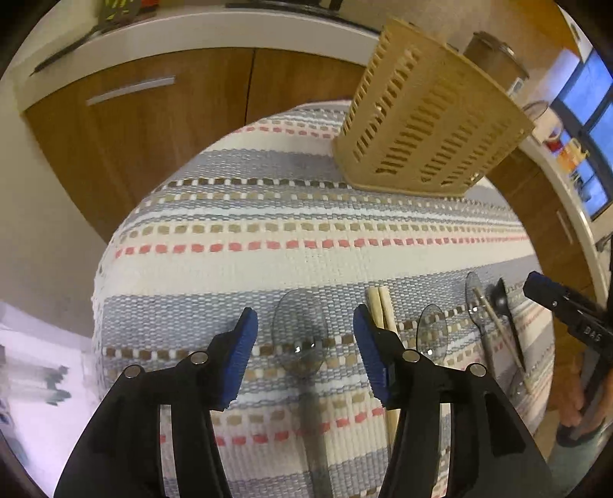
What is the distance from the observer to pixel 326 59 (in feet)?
0.797

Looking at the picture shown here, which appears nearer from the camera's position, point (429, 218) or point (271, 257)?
point (271, 257)

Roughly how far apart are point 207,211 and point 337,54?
264mm

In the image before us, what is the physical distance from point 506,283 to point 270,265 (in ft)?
0.924

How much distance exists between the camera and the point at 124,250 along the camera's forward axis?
0.427 ft

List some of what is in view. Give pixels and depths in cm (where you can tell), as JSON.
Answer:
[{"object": "striped cloth", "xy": [307, 261], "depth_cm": 16.2}, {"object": "clear grey plastic spoon", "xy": [301, 337]}, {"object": "black spoon", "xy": [502, 303], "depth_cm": 18.0}]

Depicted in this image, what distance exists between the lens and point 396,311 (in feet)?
0.535

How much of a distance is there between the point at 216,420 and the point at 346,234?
6.23 inches

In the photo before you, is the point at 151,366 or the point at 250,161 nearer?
the point at 151,366

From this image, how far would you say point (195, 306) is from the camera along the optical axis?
0.131 m

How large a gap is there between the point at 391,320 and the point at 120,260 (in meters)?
0.195

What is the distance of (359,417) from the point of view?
0.409 feet

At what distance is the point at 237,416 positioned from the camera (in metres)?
0.110

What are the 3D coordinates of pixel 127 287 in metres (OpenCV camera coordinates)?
(-0.118, 0.022, 0.122)

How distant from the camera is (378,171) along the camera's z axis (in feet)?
0.614

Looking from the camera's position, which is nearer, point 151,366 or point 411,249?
point 151,366

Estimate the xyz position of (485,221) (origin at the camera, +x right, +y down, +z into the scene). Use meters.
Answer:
(0.241, -0.044, 0.247)

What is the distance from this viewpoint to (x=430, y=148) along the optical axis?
0.525 ft
